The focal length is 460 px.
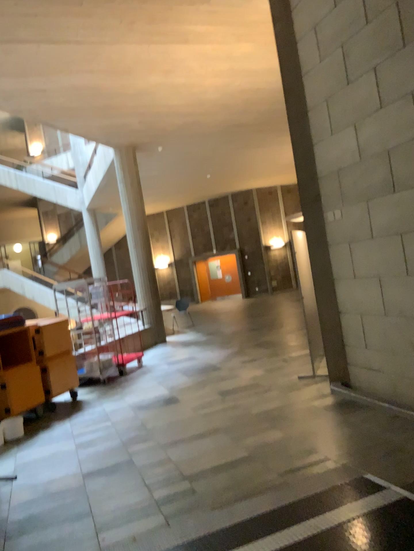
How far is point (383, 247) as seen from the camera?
4488 mm

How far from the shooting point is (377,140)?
436 centimetres

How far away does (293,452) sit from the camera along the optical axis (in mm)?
3836

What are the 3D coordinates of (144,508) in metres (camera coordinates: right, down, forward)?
(-0.46, 1.69, 3.33)

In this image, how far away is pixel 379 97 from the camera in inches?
167

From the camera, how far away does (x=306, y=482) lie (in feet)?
10.8

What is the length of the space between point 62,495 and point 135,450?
873mm

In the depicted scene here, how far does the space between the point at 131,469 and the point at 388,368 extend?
263 centimetres

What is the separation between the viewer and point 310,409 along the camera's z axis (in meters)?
4.80

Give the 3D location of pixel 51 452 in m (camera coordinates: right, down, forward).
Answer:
(-1.61, 1.84, 4.77)

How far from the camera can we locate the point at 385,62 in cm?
410

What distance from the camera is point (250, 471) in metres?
3.62

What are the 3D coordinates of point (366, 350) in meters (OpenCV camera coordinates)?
(1.68, 0.81, 4.89)

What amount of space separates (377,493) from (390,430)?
1.09m

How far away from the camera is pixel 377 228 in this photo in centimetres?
453
